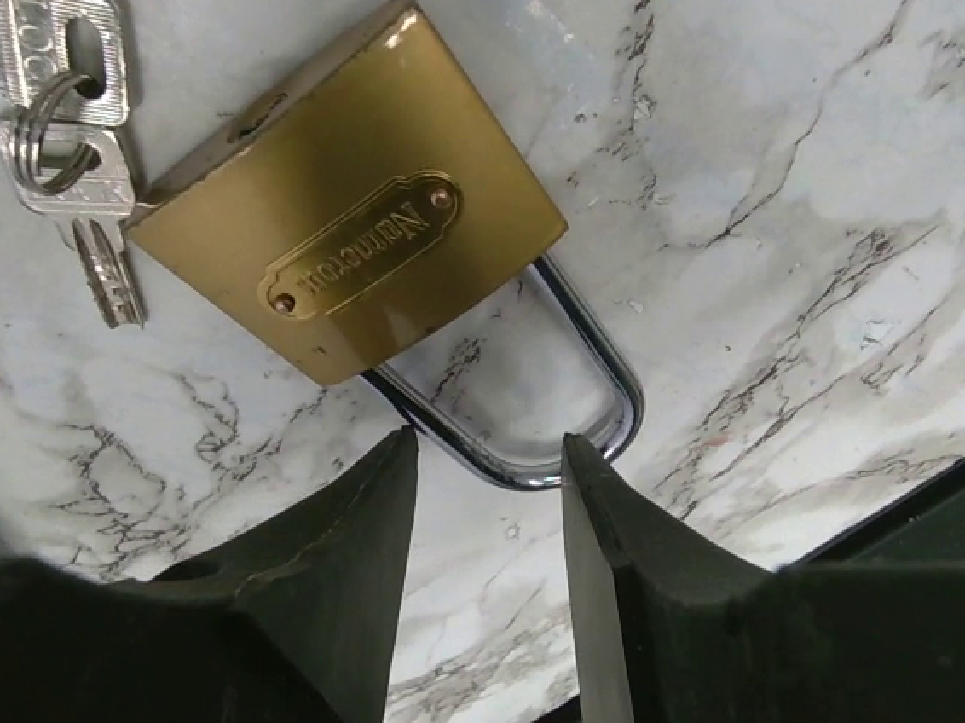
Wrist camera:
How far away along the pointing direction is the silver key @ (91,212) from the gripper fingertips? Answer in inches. 0.3 in along the approach axis.
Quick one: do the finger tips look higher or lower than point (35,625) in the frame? In the frame, the finger tips appear higher than point (35,625).
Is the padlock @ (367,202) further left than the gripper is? Yes
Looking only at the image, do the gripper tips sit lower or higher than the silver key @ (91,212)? In the image, the gripper tips appear lower than the silver key @ (91,212).
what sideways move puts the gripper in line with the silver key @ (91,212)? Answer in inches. I'd say 2.5 in left.
